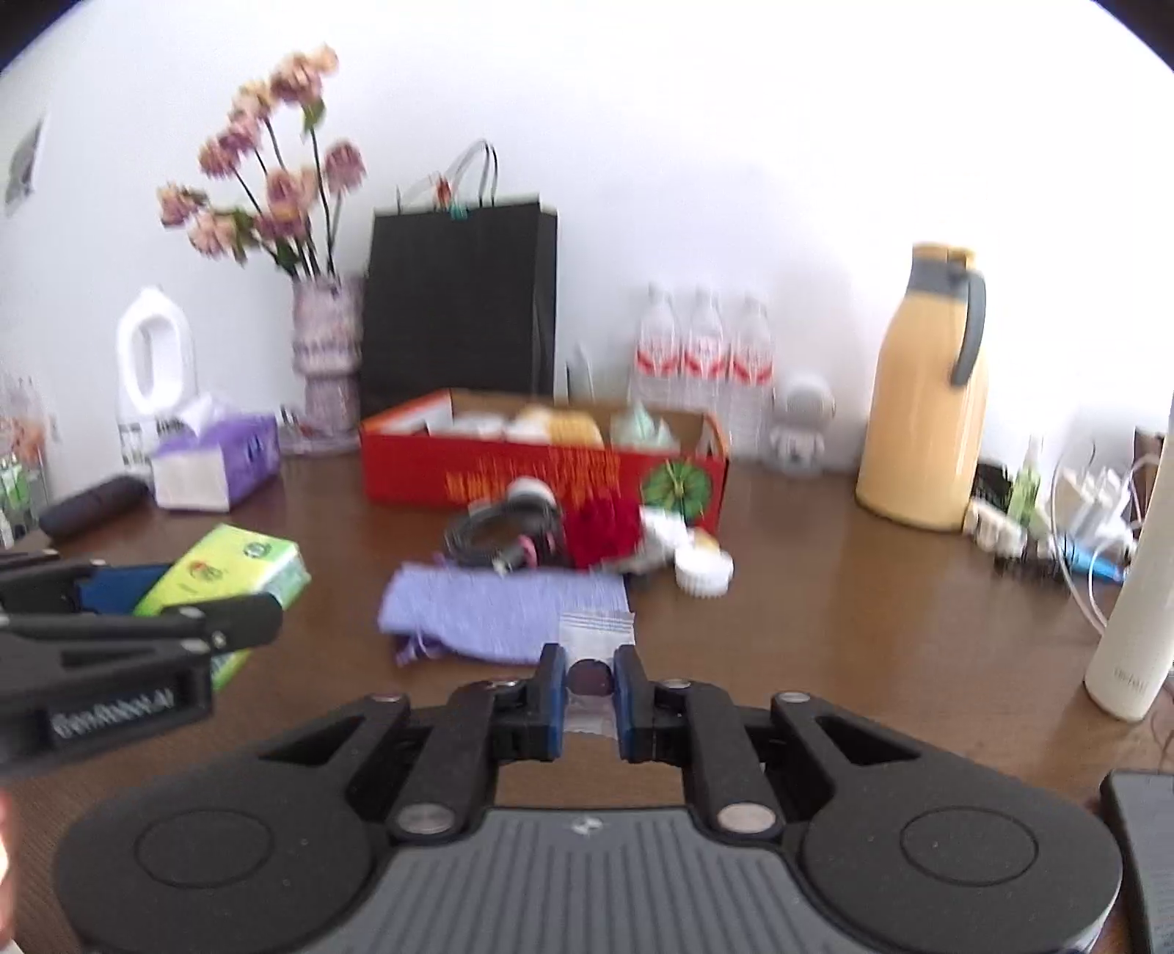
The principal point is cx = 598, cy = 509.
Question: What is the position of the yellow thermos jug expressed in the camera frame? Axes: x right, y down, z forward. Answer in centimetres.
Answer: [35.0, -9.8, 49.0]

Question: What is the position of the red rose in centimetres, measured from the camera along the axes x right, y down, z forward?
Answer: [0.8, 0.2, 35.8]

